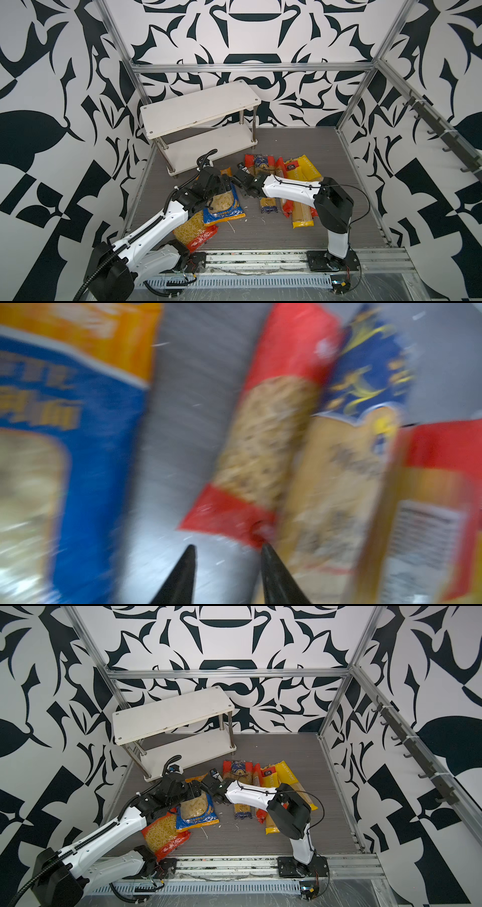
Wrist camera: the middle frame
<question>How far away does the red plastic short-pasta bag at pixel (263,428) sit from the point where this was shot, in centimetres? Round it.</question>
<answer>around 13 cm</answer>
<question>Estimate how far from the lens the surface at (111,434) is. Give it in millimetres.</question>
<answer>around 102 mm</answer>
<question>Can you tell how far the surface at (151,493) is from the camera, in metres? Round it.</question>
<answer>around 0.14 m</answer>
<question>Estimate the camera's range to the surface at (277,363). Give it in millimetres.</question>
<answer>around 131 mm</answer>
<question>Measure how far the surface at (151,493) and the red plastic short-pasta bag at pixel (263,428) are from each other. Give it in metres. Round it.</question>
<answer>around 0.10 m</answer>
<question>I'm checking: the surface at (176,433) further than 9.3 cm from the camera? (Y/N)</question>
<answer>Y</answer>
